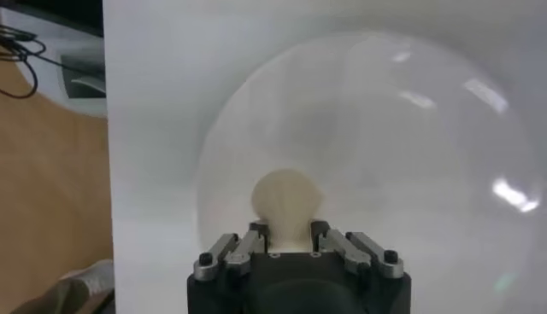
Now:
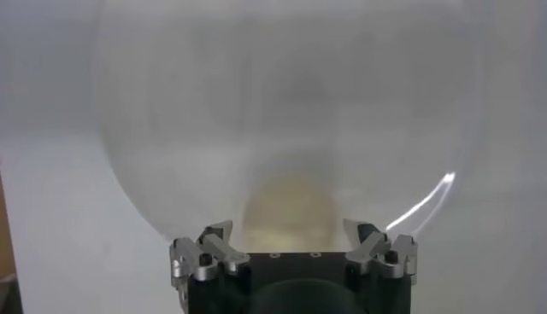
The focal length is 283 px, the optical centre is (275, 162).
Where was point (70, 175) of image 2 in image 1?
[165, 250]
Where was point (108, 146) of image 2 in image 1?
[200, 234]
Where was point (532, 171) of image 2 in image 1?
out of view
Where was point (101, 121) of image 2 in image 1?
[195, 211]
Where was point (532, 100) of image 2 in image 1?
out of view
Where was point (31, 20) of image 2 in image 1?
[151, 129]
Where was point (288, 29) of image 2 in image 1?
[358, 148]
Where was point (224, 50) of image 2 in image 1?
[301, 163]
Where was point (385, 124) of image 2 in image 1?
[438, 234]
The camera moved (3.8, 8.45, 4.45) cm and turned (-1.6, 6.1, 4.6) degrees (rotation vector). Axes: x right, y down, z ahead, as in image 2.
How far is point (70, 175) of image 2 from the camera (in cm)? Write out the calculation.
Match in image 1: (165, 250)
Lens distortion: small
Without the rotation = (165, 250) rotated by (1.6, -6.1, -4.6) degrees = (137, 255)
Disparity in y = 255 - 175 = 80 px
Pixels from centre = 255 - 162 = 93 px
Depth = (focal length * move down - pixels from centre * move ahead) / disparity = (283 * 8.45 - 93 * 4.45) / 80 = (2391.35 - 413.85) / 80 = 1977.5 / 80 = 24.7 cm
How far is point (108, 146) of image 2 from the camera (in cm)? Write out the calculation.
Match in image 1: (200, 234)
Lens distortion: small
Without the rotation = (200, 234) rotated by (1.6, -6.1, -4.6) degrees = (173, 235)
Disparity in y = 235 - 146 = 89 px
Pixels from centre = 235 - 162 = 73 px
Depth = (focal length * move down - pixels from centre * move ahead) / disparity = (283 * 8.45 - 73 * 4.45) / 89 = (2391.35 - 324.85) / 89 = 2066.5 / 89 = 23.2 cm
